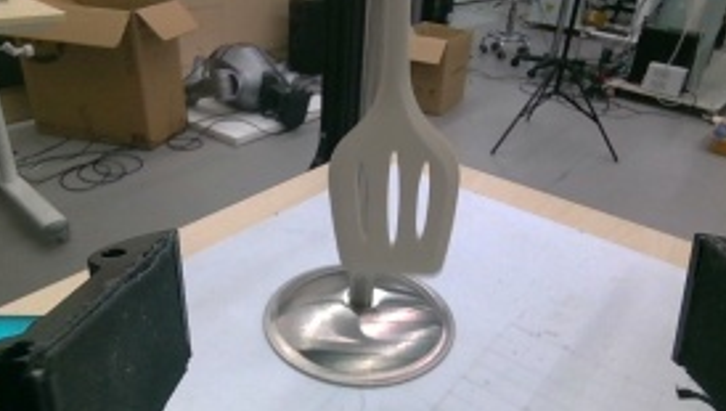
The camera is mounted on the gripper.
Looking from the camera, how much further away is the surface at 684,9 than the surface at 441,327?
Options: 622 centimetres | 289 centimetres | 2890 centimetres | 1341 centimetres

289 centimetres

Please give distance of the surface at 525,173 from the surface at 679,75.
Options: 692 centimetres | 419 centimetres | 253 centimetres | 153 centimetres

153 centimetres

How far off is the surface at 525,173 from whoever took this picture?
Options: 234 centimetres | 416 centimetres

234 centimetres

Depth of the surface at 152,144 from the viewer?
Options: 229 centimetres | 143 centimetres | 589 centimetres | 368 centimetres

229 centimetres

Please estimate how far the surface at 684,9 lies from the surface at 152,144.
Options: 47 centimetres | 302 centimetres | 87 centimetres | 162 centimetres

302 centimetres

Tell me how far into the scene the surface at 433,94 sits, measured from the camera.
Options: 118 centimetres | 184 centimetres | 76 centimetres | 285 centimetres

285 centimetres

